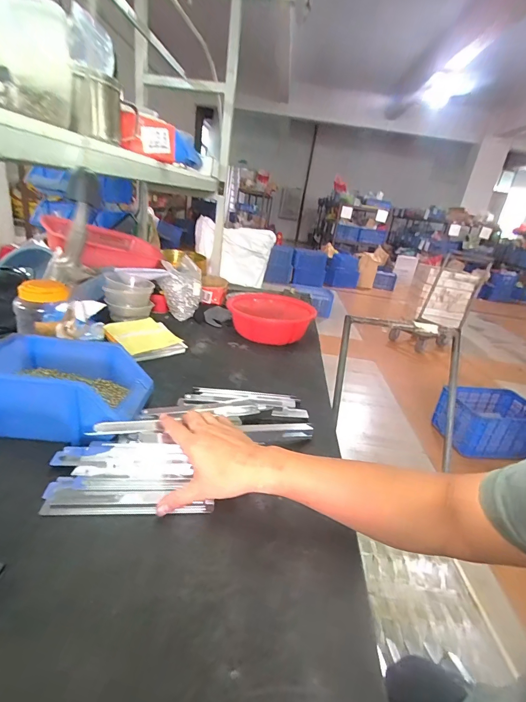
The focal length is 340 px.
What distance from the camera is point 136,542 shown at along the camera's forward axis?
402mm

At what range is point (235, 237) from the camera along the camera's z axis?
1.45 metres

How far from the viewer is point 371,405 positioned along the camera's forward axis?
6.792 ft

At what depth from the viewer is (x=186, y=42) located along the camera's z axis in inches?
41.08

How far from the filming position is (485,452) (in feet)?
5.55

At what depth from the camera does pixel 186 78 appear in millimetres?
1089

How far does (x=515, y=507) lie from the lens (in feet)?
0.91

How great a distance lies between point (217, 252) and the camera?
1.52 m

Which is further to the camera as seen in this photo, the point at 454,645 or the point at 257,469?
the point at 454,645

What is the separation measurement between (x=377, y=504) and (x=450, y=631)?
0.78m

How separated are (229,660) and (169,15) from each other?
4.725 feet

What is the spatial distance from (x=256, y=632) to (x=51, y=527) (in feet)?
0.86

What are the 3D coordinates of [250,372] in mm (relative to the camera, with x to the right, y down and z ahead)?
(-29, 50, 809)

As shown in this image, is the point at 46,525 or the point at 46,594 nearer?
the point at 46,594

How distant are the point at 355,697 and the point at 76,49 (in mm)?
1037

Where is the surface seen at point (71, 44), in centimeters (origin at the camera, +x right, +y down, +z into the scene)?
(-36.1, -57.8, 64.9)

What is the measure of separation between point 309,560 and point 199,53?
1326mm

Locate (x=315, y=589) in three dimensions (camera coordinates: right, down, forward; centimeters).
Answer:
(5.7, 25.8, 37.3)

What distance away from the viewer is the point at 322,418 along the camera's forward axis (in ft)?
2.11

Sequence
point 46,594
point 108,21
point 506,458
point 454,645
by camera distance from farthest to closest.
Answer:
point 506,458
point 108,21
point 454,645
point 46,594

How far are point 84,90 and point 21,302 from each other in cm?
38.9

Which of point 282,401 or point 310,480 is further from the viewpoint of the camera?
point 282,401

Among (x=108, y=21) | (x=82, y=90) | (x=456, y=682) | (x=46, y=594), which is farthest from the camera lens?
(x=108, y=21)
